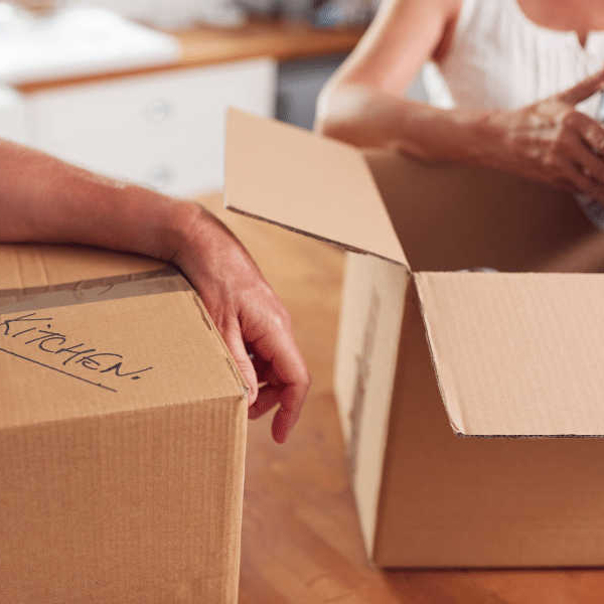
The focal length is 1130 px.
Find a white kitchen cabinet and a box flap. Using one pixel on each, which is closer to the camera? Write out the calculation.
White kitchen cabinet: at (153, 122), depth ≈ 260.0 cm
Box flap: at (307, 185), depth ≈ 98.1 cm
Comparison: 98.1 < 260.0
Answer: box flap
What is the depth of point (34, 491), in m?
0.756
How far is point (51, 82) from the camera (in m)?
2.318
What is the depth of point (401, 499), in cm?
94.8
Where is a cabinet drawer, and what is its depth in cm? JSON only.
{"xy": [154, 101], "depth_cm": 255.3}
